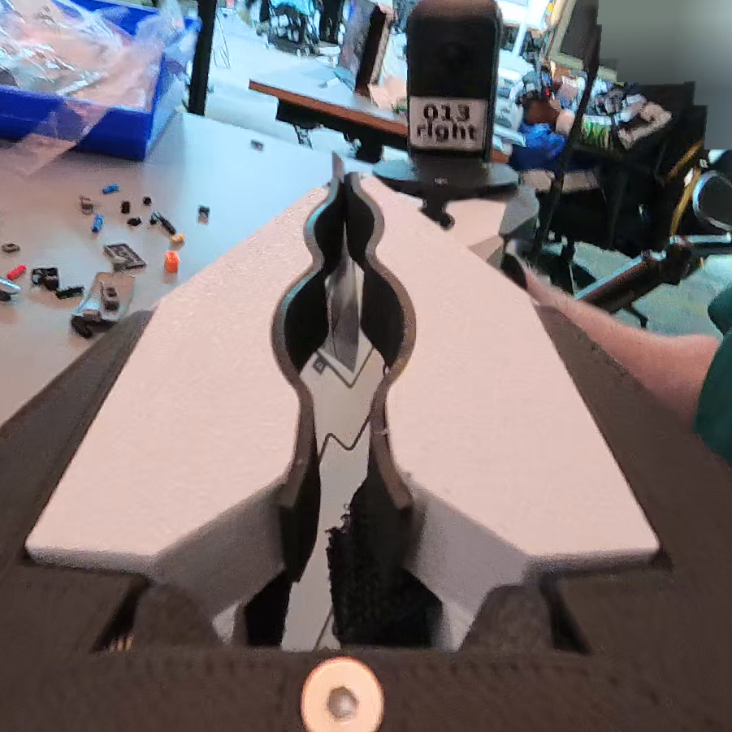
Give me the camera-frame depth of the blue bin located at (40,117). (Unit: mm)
535 mm.
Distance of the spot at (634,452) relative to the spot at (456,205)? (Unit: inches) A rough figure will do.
9 in.
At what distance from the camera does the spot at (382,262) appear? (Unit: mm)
104 mm.
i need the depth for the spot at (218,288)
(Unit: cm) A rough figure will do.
10 cm.
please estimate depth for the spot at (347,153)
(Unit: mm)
3421 mm.
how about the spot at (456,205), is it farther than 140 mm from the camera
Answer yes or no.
Yes.
